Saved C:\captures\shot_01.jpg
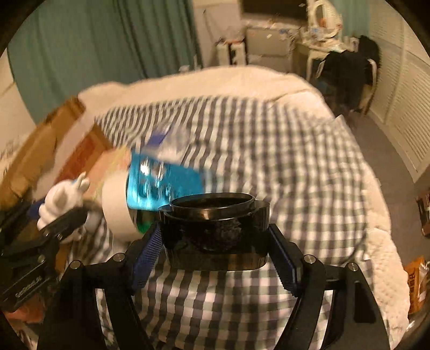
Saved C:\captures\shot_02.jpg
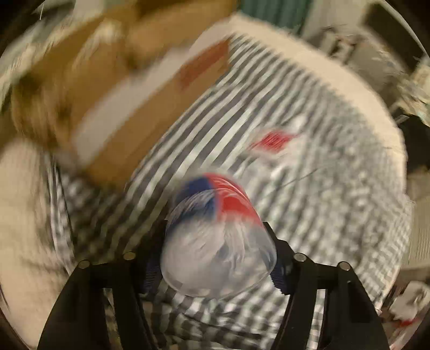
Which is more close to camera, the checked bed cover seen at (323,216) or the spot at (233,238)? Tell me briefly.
The spot at (233,238) sits closer.
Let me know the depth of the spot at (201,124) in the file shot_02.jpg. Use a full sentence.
The camera is 21.1 cm from the spot at (201,124) in the file shot_02.jpg.
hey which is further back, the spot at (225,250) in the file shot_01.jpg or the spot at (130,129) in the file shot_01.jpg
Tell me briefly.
It's the spot at (130,129) in the file shot_01.jpg.
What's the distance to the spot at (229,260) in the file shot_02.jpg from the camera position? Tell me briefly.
7.1 cm, roughly.
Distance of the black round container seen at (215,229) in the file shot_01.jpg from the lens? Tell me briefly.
8.8 cm.
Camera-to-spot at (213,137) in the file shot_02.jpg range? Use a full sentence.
The spot at (213,137) in the file shot_02.jpg sits about 20.4 cm away.
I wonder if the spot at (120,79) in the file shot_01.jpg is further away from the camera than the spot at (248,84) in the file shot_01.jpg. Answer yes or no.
Yes
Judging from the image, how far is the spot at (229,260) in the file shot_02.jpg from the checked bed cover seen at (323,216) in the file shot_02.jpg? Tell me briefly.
The distance is about 16.4 cm.
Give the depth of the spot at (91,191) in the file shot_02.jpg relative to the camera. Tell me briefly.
About 16.9 cm from the camera.
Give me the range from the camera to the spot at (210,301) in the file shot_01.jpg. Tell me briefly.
That's 13.4 cm.
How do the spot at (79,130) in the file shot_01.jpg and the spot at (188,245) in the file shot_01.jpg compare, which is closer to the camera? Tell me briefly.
The spot at (188,245) in the file shot_01.jpg is closer.
